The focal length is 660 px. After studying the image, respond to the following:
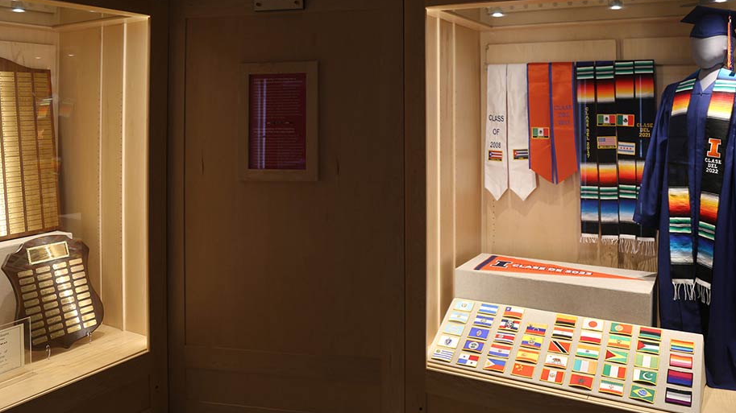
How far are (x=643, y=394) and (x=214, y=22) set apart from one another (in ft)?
8.19

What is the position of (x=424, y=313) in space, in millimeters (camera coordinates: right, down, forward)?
(253, 480, 2933)

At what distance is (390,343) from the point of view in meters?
2.98

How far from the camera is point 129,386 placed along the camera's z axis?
3063mm

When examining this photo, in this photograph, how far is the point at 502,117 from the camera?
132 inches

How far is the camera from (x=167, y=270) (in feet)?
10.7

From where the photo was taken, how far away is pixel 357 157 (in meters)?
3.00

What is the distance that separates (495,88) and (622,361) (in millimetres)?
1476

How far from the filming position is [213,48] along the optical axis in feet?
10.4

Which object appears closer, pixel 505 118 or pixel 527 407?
pixel 527 407

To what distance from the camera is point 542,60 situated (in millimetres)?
3307

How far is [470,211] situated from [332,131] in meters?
0.85

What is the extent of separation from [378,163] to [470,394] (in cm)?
109

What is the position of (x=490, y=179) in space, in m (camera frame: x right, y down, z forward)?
(0.64, -0.14, 3.40)

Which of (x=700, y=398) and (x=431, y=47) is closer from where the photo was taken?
(x=700, y=398)

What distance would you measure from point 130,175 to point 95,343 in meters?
0.81

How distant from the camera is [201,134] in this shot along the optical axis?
3.19 meters

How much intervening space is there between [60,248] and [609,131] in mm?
2613

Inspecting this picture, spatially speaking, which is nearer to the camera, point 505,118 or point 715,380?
point 715,380

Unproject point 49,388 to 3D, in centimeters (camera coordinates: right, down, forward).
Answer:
(-128, 73, 265)

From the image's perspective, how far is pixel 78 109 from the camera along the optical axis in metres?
2.98
